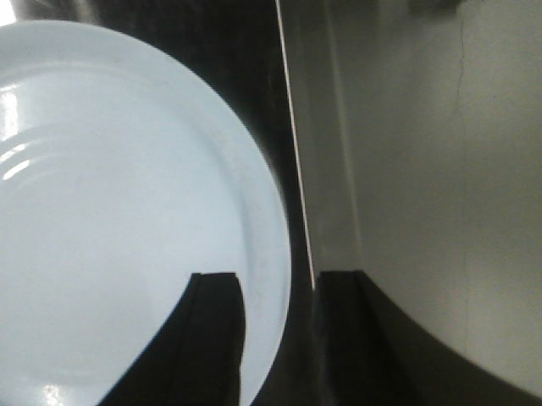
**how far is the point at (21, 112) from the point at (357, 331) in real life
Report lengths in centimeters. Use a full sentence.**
The distance of the point at (357, 331) from the point at (21, 112) is about 16.6 centimeters.

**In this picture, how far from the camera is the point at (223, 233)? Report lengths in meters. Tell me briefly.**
The point at (223, 233) is at a depth of 0.183 meters.

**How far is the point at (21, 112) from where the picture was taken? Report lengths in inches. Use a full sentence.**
The point at (21, 112) lies at roughly 7.1 inches from the camera.

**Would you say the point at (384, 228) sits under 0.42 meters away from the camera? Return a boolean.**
False

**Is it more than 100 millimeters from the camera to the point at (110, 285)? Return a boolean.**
True

